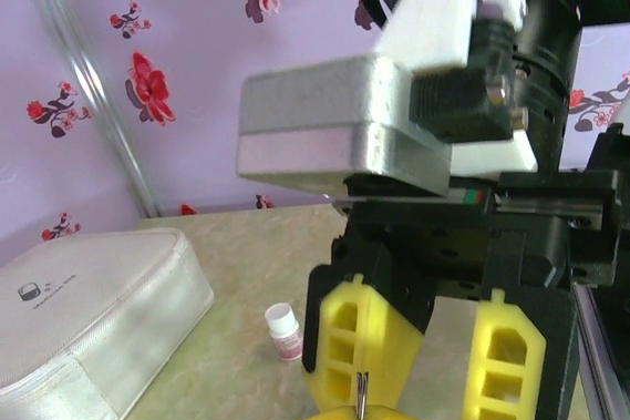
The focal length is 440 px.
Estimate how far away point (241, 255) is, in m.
0.624
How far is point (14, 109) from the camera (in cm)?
64.0
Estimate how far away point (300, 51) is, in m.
0.658
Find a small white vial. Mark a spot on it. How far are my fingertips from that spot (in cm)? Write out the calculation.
Where the fingertips would meet: pixel (359, 401), depth ≈ 9.5 cm
Small white vial: pixel (283, 327), depth ≈ 39.8 cm
Ahead = object depth - fingertip depth = 39.8 - 9.5 = 30.3 cm
Right of the fingertips ≈ -6.5 cm
Down from the fingertips ≈ 2.7 cm
Distance = sqrt(ahead^2 + right^2 + down^2) = sqrt(30.3^2 + (-6.5)^2 + 2.7^2) = 31.1 cm
